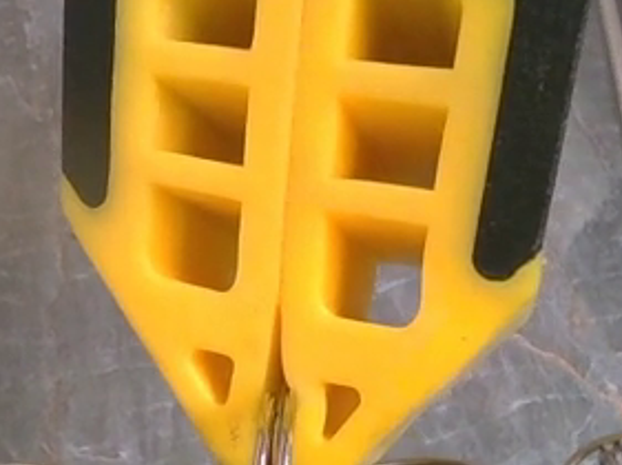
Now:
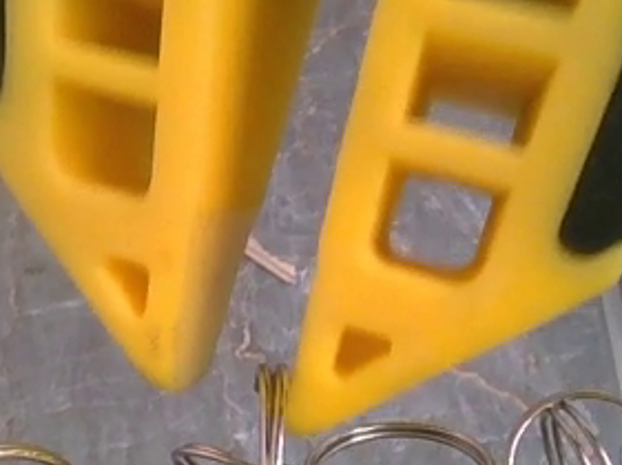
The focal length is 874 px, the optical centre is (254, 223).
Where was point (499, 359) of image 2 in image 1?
[543, 320]
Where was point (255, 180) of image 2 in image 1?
moved
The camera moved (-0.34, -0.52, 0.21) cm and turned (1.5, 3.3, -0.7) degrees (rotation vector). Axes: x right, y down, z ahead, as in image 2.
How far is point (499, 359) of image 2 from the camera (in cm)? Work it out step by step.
In image 1: (543, 320)
Lens distortion: small
Corrected for the turn = (543, 320) rotated by (-1.5, -3.3, 0.7) degrees = (488, 345)
Disparity in y = 345 - 359 = -14 px
Pixels from centre = 345 - 223 = 122 px
Depth = (focal length * move down - pixels from centre * move ahead) / disparity = (874 * (-0.52) - 122 * 0.21) / (-14) = (-454.48 - 25.62) / (-14) = -480.1 / (-14) = 34.3 cm
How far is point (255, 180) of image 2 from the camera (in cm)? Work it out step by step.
In image 1: it moved, so can't triangulate
Estimated depth ~ 10.0 cm
